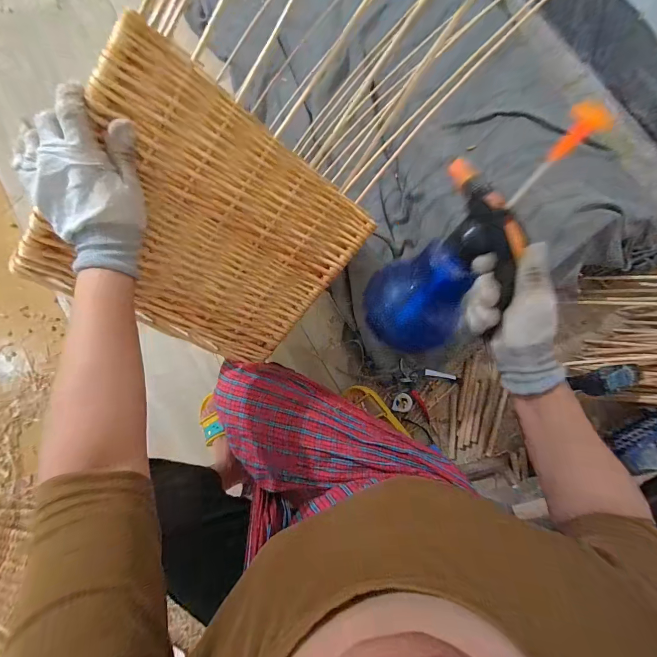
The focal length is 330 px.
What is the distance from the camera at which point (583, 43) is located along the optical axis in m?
0.967

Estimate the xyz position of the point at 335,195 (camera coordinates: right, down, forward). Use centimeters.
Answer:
(0.9, -18.1, 45.2)

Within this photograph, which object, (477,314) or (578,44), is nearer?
(477,314)

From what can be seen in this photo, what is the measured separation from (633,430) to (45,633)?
3.575 ft

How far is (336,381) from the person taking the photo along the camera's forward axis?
949mm

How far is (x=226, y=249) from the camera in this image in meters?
0.455

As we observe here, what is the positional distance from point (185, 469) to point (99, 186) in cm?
54.8

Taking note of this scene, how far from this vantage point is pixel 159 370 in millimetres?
930

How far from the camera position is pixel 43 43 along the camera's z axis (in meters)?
1.097

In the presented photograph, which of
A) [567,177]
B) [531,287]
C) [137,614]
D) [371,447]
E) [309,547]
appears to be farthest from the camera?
[567,177]

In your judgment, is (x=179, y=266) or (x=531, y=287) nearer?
(x=531, y=287)

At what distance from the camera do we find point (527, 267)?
12.95 inches

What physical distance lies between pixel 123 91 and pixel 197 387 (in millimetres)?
754

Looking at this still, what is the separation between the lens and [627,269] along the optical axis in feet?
2.631

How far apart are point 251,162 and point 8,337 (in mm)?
1059

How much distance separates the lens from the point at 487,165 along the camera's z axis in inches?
34.47

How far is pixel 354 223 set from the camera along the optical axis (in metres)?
0.476

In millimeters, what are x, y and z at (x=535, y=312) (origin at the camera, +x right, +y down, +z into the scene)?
(211, -16, 337)

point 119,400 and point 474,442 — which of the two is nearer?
point 119,400

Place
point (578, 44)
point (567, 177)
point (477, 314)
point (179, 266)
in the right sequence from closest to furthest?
point (477, 314), point (179, 266), point (567, 177), point (578, 44)

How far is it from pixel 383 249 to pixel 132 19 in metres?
0.688

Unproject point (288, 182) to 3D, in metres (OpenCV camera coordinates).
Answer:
(-0.052, -0.188, 0.424)

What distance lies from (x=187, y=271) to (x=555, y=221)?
781 millimetres
